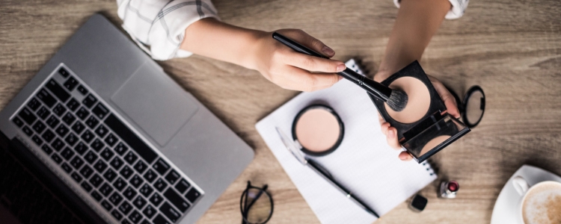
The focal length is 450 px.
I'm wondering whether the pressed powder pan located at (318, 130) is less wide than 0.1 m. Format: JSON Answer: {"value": true}
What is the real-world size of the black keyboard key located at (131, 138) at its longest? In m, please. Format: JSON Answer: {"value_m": 0.090}
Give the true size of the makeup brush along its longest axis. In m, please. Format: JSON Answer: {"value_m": 0.160}
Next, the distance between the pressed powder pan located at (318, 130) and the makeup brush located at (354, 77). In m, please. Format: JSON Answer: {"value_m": 0.175}
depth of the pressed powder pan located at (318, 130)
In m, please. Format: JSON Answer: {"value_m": 0.637}
